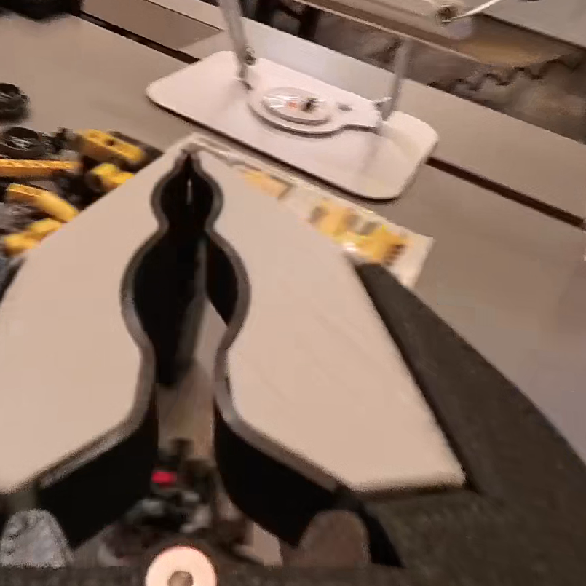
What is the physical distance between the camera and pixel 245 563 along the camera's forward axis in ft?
0.742

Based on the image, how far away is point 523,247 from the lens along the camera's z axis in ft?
1.451

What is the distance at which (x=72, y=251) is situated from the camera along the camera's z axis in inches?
3.69

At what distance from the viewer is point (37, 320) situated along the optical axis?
82mm

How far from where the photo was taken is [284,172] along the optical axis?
43.4 cm

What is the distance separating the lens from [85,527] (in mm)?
72
